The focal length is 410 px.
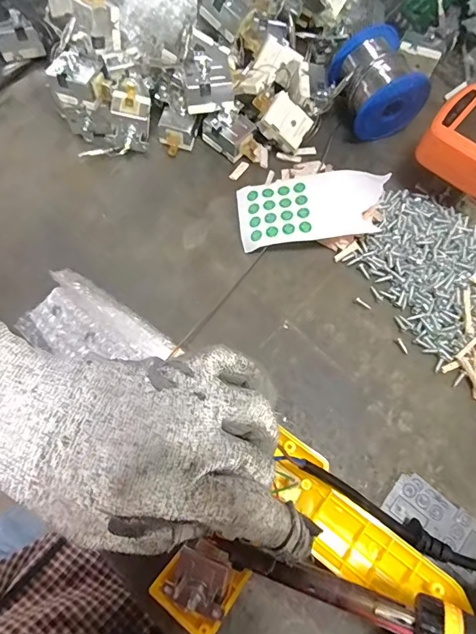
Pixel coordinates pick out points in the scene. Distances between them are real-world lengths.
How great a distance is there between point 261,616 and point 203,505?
143mm

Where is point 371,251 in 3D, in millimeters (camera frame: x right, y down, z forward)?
(107, -53, 327)

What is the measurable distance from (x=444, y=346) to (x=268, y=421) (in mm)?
183

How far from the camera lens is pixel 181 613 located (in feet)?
0.743

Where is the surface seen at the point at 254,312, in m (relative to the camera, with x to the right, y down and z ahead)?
(0.013, -0.004, 0.313)

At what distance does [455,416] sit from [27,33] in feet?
1.580

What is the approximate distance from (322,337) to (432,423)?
0.097 meters

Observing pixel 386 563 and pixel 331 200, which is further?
pixel 331 200

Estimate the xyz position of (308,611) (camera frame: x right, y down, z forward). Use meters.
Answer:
(0.043, 0.178, 0.246)

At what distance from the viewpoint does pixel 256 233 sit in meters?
0.324

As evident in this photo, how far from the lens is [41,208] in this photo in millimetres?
335

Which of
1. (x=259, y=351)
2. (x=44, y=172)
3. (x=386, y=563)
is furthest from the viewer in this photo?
(x=44, y=172)

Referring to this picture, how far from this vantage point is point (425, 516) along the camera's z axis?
265 mm

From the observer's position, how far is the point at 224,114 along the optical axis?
0.335 m

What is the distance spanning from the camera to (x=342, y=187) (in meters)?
0.327

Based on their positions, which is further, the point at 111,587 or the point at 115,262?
the point at 111,587

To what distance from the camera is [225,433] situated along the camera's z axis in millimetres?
182

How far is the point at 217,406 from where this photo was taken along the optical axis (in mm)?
184

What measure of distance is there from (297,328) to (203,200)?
0.135 m

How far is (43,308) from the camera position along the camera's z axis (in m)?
0.292

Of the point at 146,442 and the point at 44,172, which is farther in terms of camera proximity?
the point at 44,172

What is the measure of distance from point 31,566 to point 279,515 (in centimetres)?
32.0

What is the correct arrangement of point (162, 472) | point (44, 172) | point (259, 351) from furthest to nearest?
point (44, 172)
point (259, 351)
point (162, 472)
